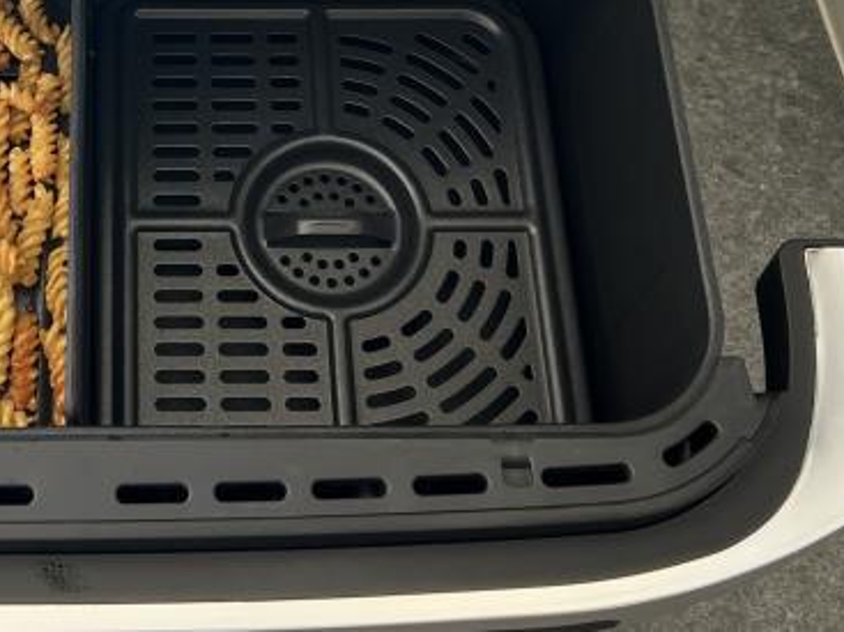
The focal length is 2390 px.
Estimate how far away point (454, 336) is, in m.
0.777
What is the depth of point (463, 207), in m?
0.807
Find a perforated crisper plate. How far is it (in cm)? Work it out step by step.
Pixel: (332, 217)
Endpoints: (111, 42), (562, 391)
Apparent size = √((562 − 111)² + (391 − 42)²) = 570 px
Real size ≈ 19.2 cm
Depth = focal length × real size / apparent size = 2390 × 19.2 / 570 = 80.5 cm
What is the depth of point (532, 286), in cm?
79.2
